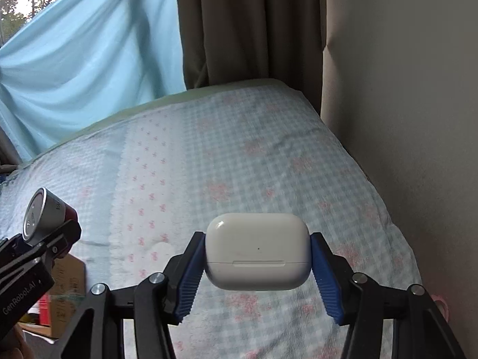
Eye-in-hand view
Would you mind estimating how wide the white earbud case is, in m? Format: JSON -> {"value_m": 0.051}
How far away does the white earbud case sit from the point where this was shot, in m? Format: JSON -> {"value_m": 0.095}
